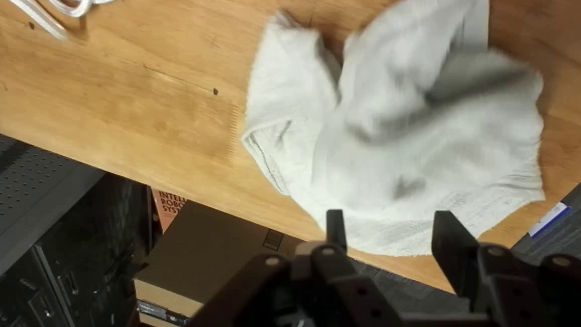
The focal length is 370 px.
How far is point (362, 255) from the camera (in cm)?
40.6
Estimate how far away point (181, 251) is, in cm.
77.7
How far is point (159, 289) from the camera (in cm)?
70.4
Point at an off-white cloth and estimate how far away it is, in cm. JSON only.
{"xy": [372, 165], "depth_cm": 25.7}
